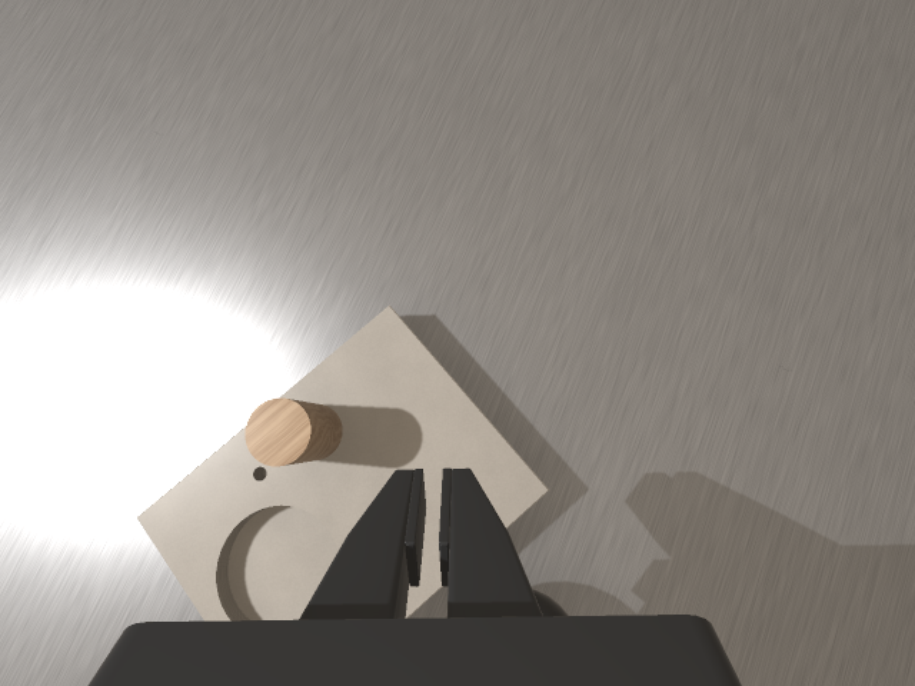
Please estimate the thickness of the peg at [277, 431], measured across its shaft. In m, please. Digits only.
0.02
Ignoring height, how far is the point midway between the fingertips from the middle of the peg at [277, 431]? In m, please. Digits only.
0.06
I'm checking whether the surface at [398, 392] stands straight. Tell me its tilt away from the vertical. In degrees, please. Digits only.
90
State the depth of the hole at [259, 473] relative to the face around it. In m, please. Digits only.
0.01
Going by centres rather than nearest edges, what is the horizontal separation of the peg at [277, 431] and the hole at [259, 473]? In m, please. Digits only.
0.03
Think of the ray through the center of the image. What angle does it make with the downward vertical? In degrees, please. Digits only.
11
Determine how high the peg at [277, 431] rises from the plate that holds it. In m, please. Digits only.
0.04
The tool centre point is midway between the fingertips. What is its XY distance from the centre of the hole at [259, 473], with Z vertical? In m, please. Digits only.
0.08
